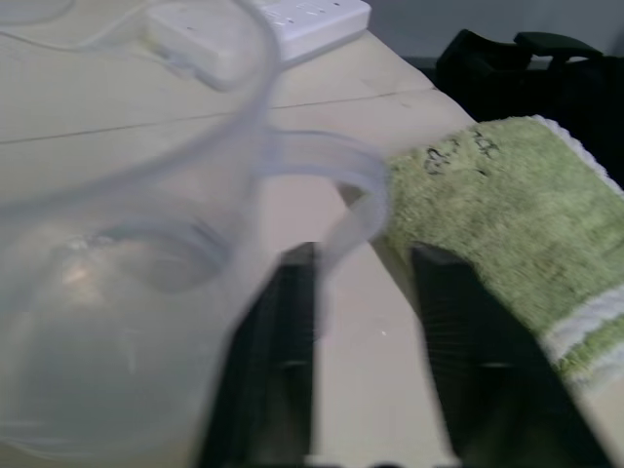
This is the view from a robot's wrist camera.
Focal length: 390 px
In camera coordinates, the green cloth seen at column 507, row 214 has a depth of 17 cm.
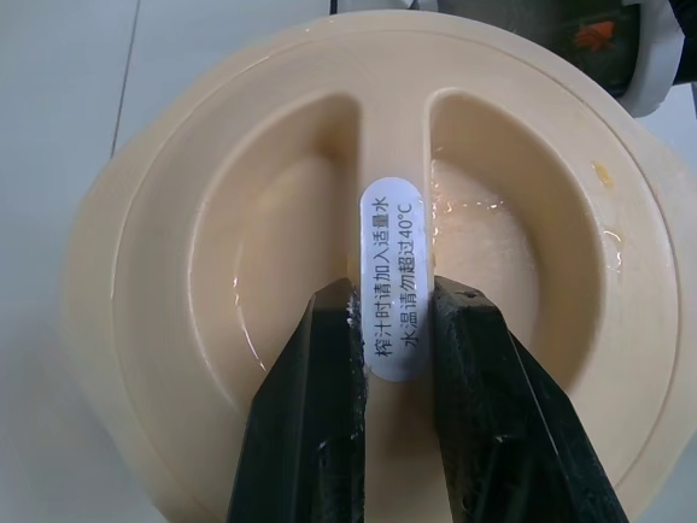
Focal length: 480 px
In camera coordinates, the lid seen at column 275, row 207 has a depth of 12 cm.
